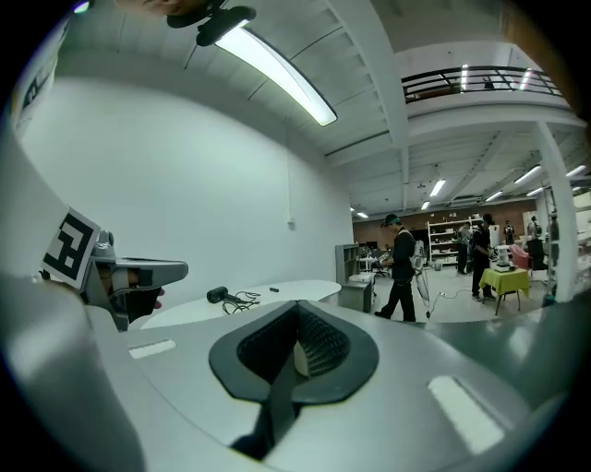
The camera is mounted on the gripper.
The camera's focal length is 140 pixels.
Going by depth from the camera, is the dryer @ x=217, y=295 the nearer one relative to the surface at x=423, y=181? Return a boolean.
true
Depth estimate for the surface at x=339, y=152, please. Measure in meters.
Roughly 2.175 meters.
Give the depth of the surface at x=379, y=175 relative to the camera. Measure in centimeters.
Depth: 290.4 centimeters.
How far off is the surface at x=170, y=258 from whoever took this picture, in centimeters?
Roughly 62.5 centimeters from the viewpoint.
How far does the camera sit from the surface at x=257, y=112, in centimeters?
Roughly 120.3 centimeters.
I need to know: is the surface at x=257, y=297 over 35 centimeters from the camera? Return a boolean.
true
